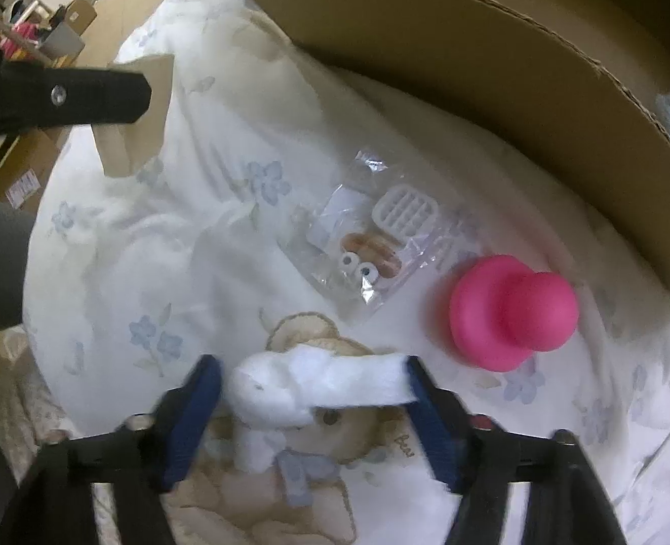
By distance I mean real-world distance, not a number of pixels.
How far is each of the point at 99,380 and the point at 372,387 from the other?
0.148 meters

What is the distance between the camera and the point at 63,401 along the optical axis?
0.432 feet

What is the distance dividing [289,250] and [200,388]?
0.219ft

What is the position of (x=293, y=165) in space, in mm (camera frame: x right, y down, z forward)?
(-18, -49, 134)

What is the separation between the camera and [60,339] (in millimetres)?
135

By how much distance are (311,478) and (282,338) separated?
64mm

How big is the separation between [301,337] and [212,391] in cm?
4.2

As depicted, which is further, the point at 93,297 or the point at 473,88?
the point at 93,297

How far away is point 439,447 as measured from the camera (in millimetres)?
75

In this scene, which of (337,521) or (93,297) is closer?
(337,521)

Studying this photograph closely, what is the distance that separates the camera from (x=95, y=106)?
0.203 feet

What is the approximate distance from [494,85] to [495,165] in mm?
41

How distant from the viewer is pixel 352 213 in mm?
129

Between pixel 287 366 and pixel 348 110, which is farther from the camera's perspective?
pixel 348 110

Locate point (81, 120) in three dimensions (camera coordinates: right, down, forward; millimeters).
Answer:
(-72, -45, 60)

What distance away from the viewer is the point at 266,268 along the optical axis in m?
0.130

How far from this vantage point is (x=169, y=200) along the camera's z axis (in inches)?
5.51

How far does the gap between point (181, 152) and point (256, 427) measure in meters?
0.138

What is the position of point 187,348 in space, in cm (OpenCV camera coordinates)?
(-6.6, 3.4, 12.6)

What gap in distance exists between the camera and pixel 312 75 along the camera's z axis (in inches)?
5.42

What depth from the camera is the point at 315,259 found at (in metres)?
0.129
